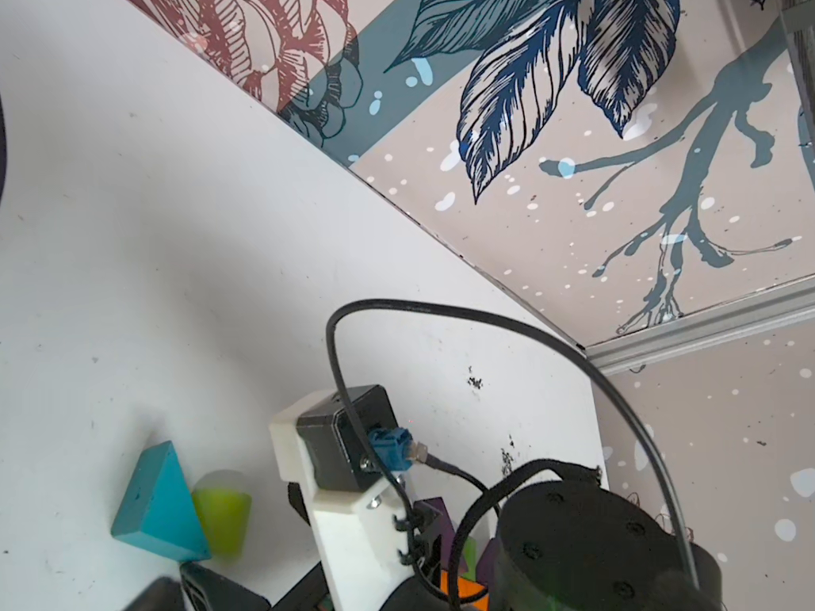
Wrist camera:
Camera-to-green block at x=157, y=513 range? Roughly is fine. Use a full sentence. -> From where the picture was taken, the green block at x=157, y=513 is about 25 centimeters away.
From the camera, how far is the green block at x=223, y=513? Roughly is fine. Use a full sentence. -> The green block at x=223, y=513 is at a depth of 29 centimeters.
